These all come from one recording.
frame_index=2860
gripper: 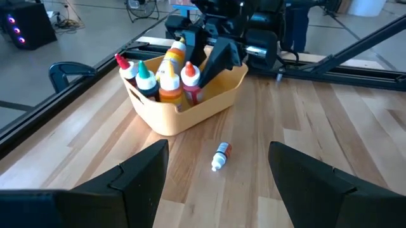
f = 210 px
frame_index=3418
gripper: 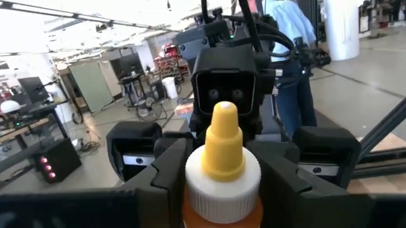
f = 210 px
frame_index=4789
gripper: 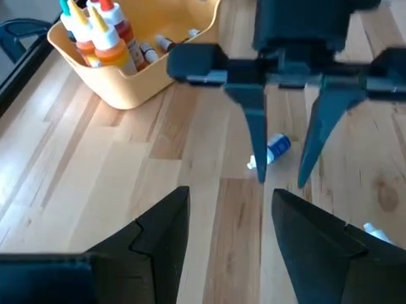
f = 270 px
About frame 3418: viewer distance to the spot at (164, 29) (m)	5.553
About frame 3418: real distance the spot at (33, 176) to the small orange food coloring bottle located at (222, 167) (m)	4.204
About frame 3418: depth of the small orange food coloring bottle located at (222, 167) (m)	0.069
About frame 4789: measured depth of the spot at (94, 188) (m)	0.294
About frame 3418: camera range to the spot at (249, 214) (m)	0.078
